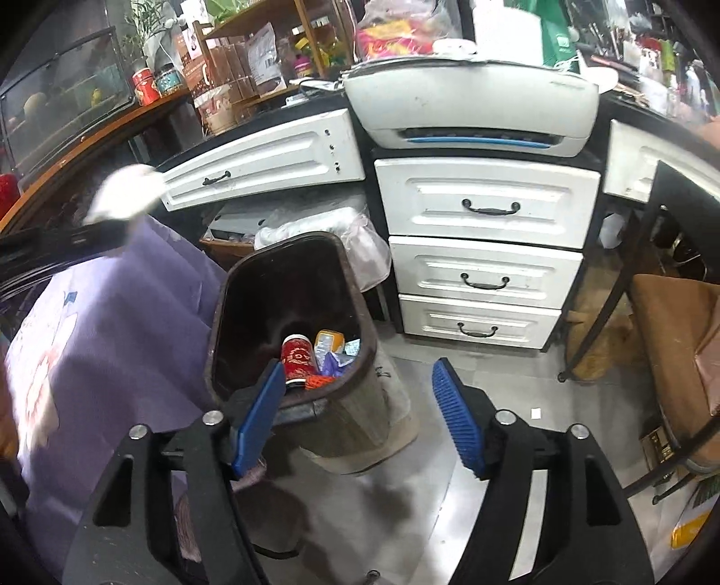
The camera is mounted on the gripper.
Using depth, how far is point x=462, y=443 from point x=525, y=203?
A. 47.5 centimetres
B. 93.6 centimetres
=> A.
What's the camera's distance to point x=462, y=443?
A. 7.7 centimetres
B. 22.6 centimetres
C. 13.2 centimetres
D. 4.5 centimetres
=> A.
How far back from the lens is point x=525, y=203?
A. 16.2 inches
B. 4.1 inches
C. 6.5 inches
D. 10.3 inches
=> A.
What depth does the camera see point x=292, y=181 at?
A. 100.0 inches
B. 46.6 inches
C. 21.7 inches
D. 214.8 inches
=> C.
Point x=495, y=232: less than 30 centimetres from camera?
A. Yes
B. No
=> B.
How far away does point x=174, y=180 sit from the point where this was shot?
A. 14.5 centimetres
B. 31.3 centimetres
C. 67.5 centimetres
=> C.
